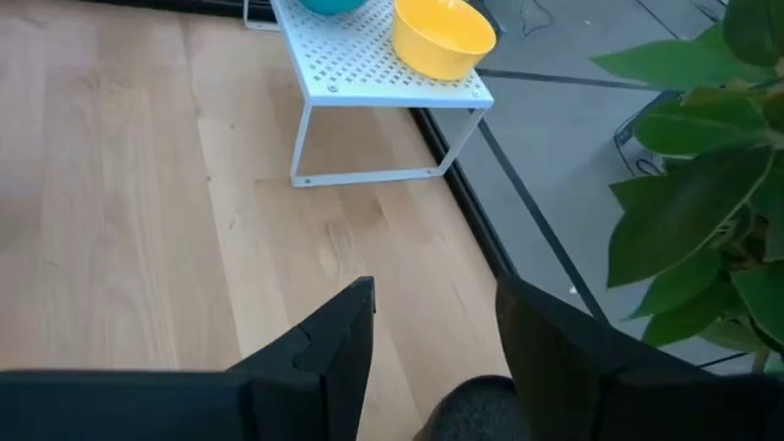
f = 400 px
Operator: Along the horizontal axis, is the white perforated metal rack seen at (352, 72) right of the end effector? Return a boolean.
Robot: False
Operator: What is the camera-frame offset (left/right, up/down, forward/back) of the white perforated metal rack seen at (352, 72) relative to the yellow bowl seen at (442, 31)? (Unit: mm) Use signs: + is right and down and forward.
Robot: (-99, +76, -70)
